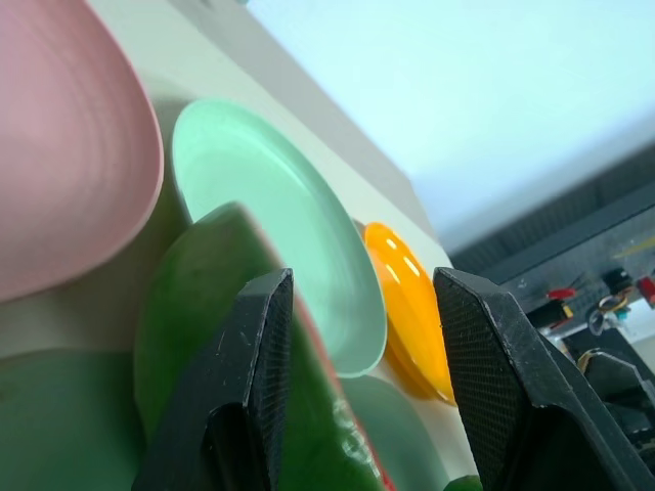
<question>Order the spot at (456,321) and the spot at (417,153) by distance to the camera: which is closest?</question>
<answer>the spot at (456,321)</answer>
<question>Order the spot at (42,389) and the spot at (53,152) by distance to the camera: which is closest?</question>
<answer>the spot at (42,389)</answer>
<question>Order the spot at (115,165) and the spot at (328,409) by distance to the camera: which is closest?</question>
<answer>the spot at (328,409)</answer>
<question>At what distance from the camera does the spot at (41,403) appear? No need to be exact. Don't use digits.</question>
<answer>twelve centimetres</answer>
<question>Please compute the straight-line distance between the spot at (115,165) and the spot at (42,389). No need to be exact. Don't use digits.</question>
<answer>ten centimetres</answer>
